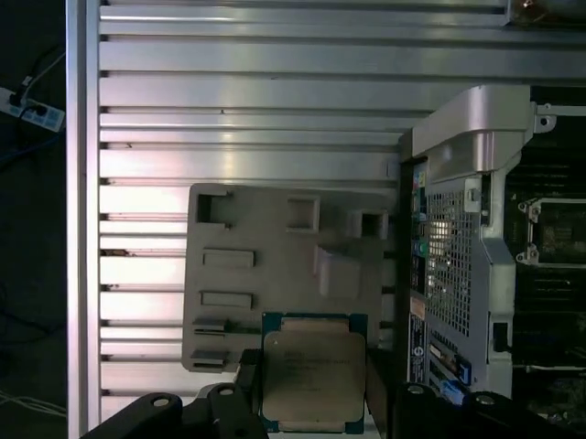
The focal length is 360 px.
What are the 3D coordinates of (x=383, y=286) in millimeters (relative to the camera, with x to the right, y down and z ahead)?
(103, 70, 408)

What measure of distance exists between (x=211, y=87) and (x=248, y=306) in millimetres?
245

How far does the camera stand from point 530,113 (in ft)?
0.781

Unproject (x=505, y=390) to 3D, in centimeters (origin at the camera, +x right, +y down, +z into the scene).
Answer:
(14.3, 11.1, 24.0)

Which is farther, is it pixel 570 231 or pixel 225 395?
pixel 570 231

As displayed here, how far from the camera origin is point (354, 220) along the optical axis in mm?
371

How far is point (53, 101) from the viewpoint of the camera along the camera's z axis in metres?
1.200

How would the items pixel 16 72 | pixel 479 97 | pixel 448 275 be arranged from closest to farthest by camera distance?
pixel 479 97 → pixel 448 275 → pixel 16 72

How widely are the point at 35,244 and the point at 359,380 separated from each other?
1.381 meters

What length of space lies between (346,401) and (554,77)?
0.443m

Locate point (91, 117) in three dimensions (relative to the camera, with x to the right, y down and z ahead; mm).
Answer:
(-223, -119, 400)

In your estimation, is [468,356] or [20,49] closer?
[468,356]

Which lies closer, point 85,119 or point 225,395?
point 225,395

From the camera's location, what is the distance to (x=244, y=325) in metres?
0.400

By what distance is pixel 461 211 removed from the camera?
0.919ft

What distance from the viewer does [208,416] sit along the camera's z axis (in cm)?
10.3

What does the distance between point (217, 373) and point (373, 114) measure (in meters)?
0.328

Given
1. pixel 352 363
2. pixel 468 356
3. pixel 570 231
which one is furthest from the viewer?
pixel 570 231

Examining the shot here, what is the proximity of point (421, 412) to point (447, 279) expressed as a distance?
22.0 centimetres

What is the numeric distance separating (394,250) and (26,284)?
4.283 feet

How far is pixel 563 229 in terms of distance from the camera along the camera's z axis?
15.28 inches

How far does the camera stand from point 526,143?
242mm

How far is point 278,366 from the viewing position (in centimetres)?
15.1
